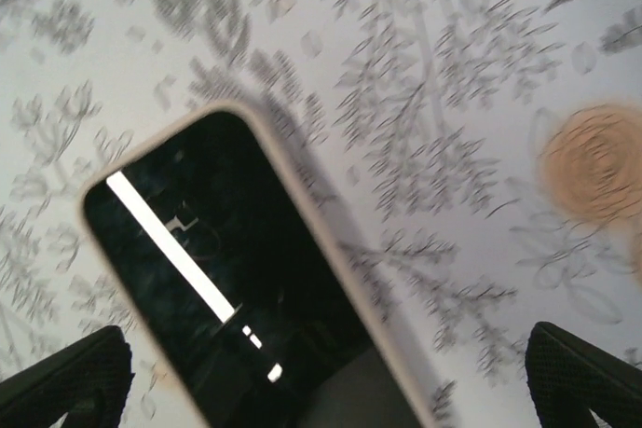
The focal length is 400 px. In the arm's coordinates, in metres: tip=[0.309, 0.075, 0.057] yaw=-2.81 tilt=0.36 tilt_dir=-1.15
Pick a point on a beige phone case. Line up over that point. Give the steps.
Beige phone case: at (238, 108)
Where the gripper would land: (337, 297)
Gap right in the picture ~ -0.032 m
Gap up in the picture ~ 0.064 m
Picture right, in the arm's axes = (cos(yaw), sin(yaw)) = (cos(-2.81), sin(-2.81)) = (-0.946, -0.326)
Picture up, in the arm's axes = (-sin(yaw), cos(yaw)) = (0.326, -0.946)
Move = gap right * picture right + gap up * picture up = -0.032 * (-0.946, -0.326) + 0.064 * (0.326, -0.946) = (0.051, -0.050) m
New position = tip + move = (0.309, 0.075) + (0.051, -0.050) = (0.360, 0.025) m
Length of the move = sqrt(0.051**2 + (-0.050)**2) = 0.071 m
Lined up before the move (within 0.02 m)? 0.071 >= 0.02, so no
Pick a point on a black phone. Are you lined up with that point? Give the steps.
Black phone: at (207, 243)
Where the gripper would land: (337, 297)
Gap right in the picture ~ -0.044 m
Gap up in the picture ~ 0.019 m
Picture right, in the arm's axes = (cos(yaw), sin(yaw)) = (cos(-2.81), sin(-2.81)) = (-0.946, -0.326)
Picture up, in the arm's axes = (-sin(yaw), cos(yaw)) = (0.326, -0.946)
Move = gap right * picture right + gap up * picture up = -0.044 * (-0.946, -0.326) + 0.019 * (0.326, -0.946) = (0.048, -0.004) m
New position = tip + move = (0.309, 0.075) + (0.048, -0.004) = (0.357, 0.071) m
Length of the move = sqrt(0.048**2 + (-0.004)**2) = 0.048 m
Lined up (within 0.02 m)? 0.048 >= 0.02, so no
